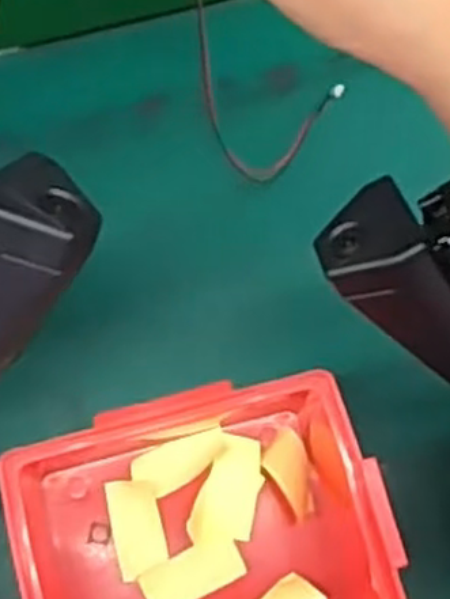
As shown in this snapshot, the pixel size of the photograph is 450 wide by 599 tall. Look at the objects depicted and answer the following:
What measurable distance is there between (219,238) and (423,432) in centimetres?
11.8

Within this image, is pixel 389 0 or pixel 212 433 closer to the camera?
pixel 389 0

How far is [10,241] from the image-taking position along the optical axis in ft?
0.778

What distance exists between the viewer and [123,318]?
1.304 feet

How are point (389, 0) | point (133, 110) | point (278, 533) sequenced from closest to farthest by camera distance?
point (389, 0), point (278, 533), point (133, 110)

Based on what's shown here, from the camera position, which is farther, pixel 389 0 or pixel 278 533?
pixel 278 533

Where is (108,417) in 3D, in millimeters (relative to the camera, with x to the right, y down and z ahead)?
(-41, 41, 326)

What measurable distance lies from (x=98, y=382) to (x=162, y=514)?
62 mm

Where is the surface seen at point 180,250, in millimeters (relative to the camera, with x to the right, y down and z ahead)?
(-19, -21, 402)

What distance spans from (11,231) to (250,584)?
19.8cm

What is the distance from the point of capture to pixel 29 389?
15.11 inches

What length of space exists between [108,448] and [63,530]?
3.7cm

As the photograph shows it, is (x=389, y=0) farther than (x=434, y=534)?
No

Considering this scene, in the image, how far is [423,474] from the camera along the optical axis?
0.394 metres

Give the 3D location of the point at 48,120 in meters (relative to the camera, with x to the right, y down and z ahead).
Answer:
(-0.076, -0.077, 0.406)

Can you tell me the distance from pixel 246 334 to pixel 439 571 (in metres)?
0.126

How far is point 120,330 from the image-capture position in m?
0.397

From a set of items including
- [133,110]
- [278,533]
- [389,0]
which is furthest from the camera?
[133,110]

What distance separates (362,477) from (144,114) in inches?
7.46

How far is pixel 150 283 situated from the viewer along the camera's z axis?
0.400m

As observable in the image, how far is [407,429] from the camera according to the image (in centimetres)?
39.7

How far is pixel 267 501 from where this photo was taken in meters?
0.378

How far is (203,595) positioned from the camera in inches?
14.45
